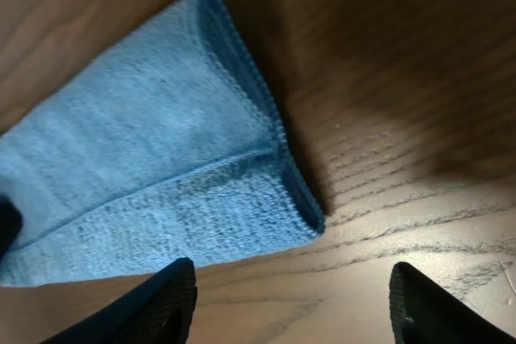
what depth is the small sky-blue knitted fabric cloth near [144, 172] at
Report lengths in centimeters. -> 15.5 cm from the camera.
how much to move the arm left or right and up or down so it lines up with the small sky-blue knitted fabric cloth
Report lengths in centimeters. -> Move 7.4 cm left and 0.6 cm up to align with the small sky-blue knitted fabric cloth.
